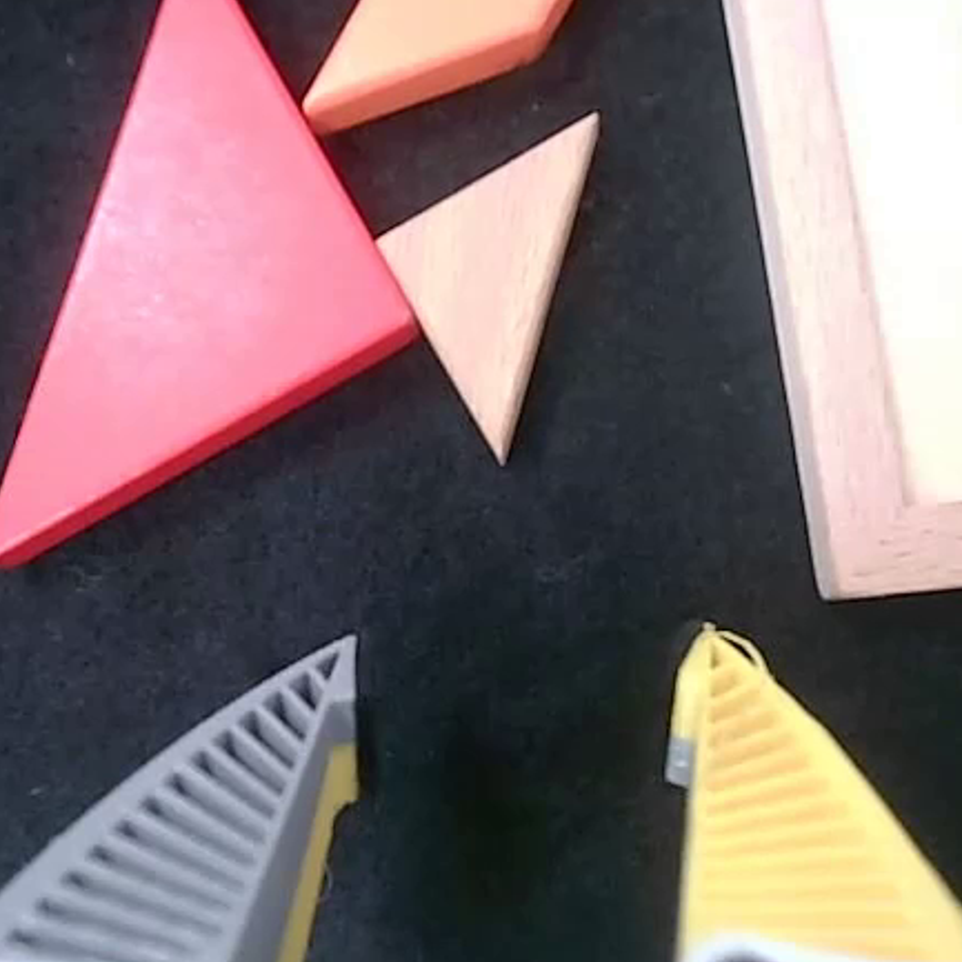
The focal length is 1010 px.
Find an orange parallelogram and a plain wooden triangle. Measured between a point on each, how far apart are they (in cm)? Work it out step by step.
Orange parallelogram: at (443, 41), depth ≈ 13.8 cm
Plain wooden triangle: at (498, 269), depth ≈ 13.9 cm
Gap across the image ≈ 3.2 cm
Depth gap = 13.9 - 13.8 = 0.1 cm
Distance = √(gap across the image² + depth gap²) = √(3.2² + 0.1²) = 3.2 cm
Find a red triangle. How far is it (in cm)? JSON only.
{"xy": [185, 283], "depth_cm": 14.0}
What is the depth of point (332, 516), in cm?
13.9
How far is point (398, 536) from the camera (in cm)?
13.8
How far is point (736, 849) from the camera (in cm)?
8.7
